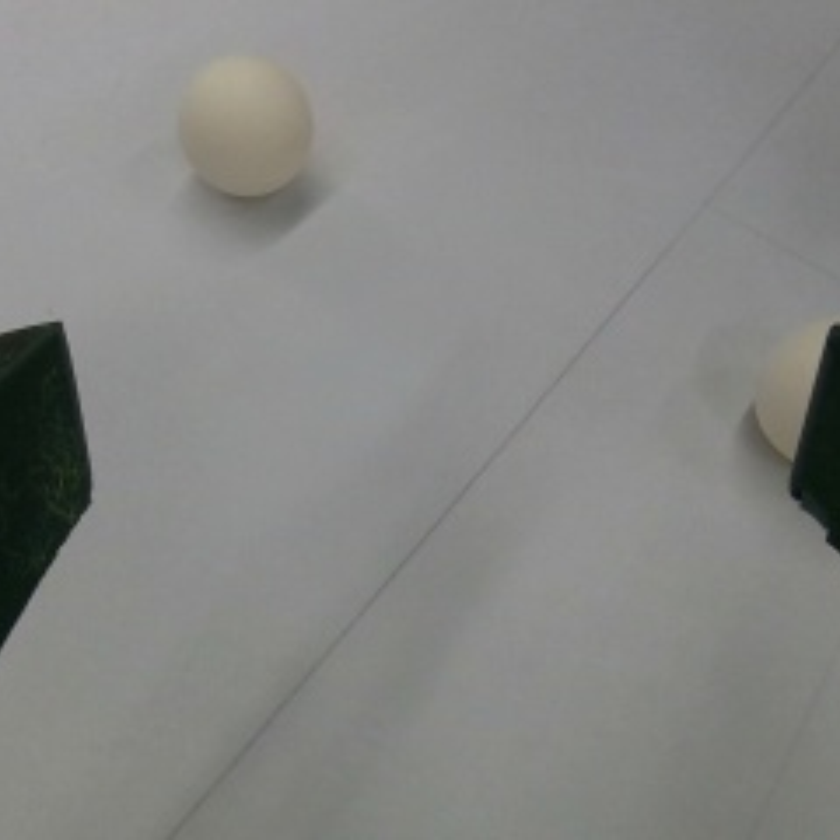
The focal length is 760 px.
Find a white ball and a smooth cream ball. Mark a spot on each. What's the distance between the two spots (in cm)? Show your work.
White ball: at (785, 383), depth ≈ 18.5 cm
Smooth cream ball: at (246, 106), depth ≈ 21.0 cm
Gap across the image ≈ 15.7 cm
Depth gap = 21.0 − 18.5 = 2.5 cm
Distance = √(gap across the image² + depth gap²) = √(15.7² + 2.5²) = 15.9 cm
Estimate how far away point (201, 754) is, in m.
0.155
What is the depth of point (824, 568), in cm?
18.7
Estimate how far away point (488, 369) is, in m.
0.212
